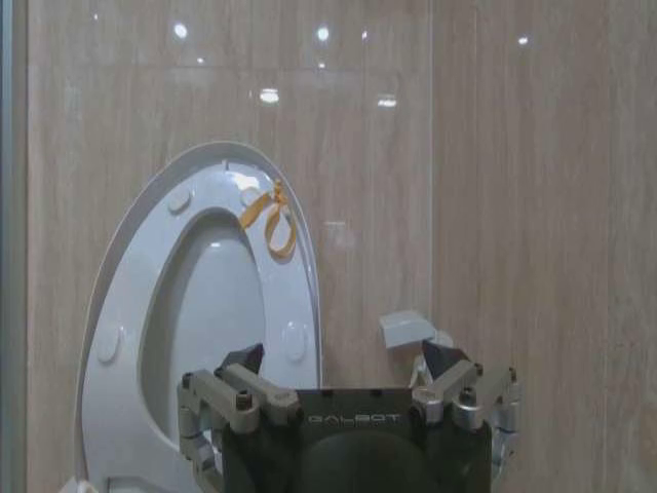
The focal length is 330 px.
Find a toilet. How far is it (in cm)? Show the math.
Pixel: (192, 288)
Edges: (87, 317), (319, 317)
Span in the image = 319 - 87 = 232 px
True span: about 38.4 cm
Distance = focal length * true span / span in the image = 330 * 38.4 / 232 = 54.6 cm
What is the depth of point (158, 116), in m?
0.859
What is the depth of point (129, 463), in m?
0.519
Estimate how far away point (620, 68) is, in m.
0.308
